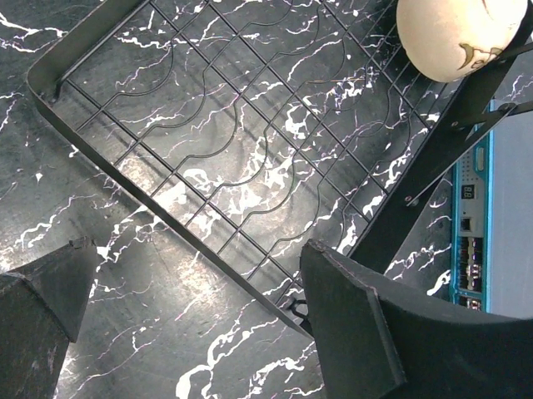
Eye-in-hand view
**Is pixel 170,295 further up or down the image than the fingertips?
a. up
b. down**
b

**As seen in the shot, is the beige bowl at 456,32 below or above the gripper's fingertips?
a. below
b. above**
b

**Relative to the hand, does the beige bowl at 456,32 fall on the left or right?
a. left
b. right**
b

